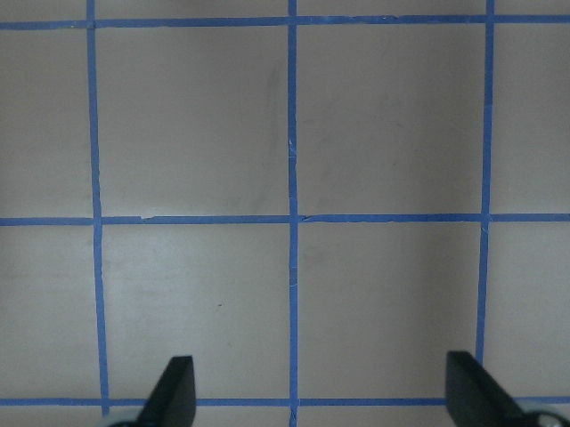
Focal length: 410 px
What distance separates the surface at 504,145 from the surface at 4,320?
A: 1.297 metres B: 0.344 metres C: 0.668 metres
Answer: C
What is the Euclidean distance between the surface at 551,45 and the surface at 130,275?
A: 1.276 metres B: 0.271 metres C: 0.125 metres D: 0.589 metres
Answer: D
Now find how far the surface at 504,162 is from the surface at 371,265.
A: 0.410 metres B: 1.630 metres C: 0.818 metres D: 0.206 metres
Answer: D
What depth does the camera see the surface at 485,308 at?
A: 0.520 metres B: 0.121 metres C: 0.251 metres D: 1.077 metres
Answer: A
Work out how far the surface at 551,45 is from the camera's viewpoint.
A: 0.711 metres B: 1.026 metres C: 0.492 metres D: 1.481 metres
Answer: C
